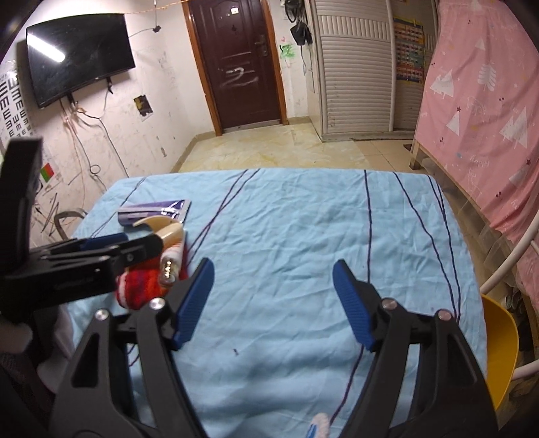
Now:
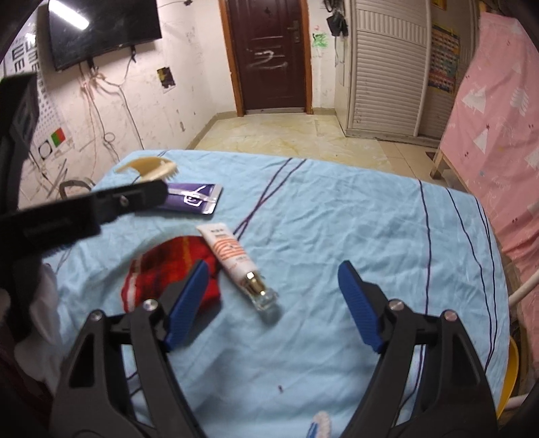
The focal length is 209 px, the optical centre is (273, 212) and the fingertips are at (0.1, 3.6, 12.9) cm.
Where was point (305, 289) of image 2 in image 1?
[254, 271]
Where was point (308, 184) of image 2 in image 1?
[259, 189]
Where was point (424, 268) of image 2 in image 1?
[365, 244]
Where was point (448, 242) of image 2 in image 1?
[392, 219]
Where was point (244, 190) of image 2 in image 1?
[207, 202]
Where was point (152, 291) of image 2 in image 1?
[140, 293]
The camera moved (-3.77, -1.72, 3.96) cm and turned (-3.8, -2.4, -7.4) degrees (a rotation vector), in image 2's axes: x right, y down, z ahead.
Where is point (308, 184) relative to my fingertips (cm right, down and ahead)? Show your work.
In image 1: (259, 189)
Lens distortion: small
Without the rotation = (259, 189) rotated by (3.8, 2.4, 7.4) degrees = (272, 174)
Disparity in x = 272 - 308 = -36 px
Pixels from centre = 272 - 273 = -1 px
Depth = (focal length * move right - pixels from centre * move ahead) / disparity = (209 * (-3.77) - (-1) * 3.96) / (-36) = (-787.93 - (-3.96)) / (-36) = -783.97 / (-36) = 21.8 cm
Right of the camera = (x - centre x) * depth / focal length = (308 - 273) * 21.8 / 209 = 3.7 cm
Down from the camera = (y - centre y) * depth / focal length = (184 - 212) * 21.8 / 209 = -2.9 cm
Offset = (right, down, depth) - fingertips = (3.7, -2.9, 21.8) - (0.1, 3.6, 12.9) = (3.6, -6.5, 8.9) cm
Between the fingers? no
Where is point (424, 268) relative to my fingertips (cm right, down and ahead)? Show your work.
In image 1: (365, 244)
Lens distortion: too large to triangulate
Estimated depth ~ 13.3 cm
Right of the camera ~ 12.5 cm
Down from the camera ~ 4.6 cm
Offset = (right, down, depth) - fingertips = (12.5, 4.6, 13.3) - (0.1, 3.6, 12.9) = (12.4, 1.0, 0.4) cm
Between the fingers? no
